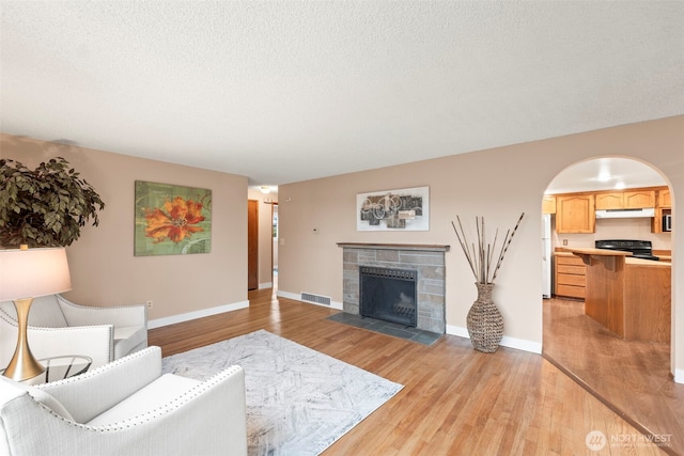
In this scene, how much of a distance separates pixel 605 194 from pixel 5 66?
27.4 ft

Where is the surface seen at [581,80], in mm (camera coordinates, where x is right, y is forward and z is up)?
(1659, 1971, 1020)

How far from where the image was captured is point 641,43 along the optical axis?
1582 mm

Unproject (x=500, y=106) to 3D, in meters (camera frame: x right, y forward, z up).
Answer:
(1.32, 2.38, 1.02)

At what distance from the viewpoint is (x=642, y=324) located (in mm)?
3461

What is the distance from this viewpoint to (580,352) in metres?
3.16

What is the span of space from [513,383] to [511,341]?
3.07 feet

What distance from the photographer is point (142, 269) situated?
13.0ft

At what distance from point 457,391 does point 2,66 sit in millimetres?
3970

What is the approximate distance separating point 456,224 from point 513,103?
1.78m

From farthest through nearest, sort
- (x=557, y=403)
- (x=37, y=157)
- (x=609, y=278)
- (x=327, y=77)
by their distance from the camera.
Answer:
(x=609, y=278), (x=37, y=157), (x=557, y=403), (x=327, y=77)

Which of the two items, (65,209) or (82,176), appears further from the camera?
(82,176)

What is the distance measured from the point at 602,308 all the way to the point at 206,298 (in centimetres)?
599

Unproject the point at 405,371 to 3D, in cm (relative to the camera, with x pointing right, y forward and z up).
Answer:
(62, 279, -140)

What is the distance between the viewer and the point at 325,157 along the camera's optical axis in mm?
3943

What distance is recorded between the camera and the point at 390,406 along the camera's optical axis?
2219mm

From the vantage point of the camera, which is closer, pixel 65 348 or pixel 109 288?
pixel 65 348

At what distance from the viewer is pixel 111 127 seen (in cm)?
281

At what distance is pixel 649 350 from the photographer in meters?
3.19

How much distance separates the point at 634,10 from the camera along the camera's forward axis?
1.36m

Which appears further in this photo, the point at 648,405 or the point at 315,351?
the point at 315,351

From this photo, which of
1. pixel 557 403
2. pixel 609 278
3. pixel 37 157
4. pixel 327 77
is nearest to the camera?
pixel 327 77

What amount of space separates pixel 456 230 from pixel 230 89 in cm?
310
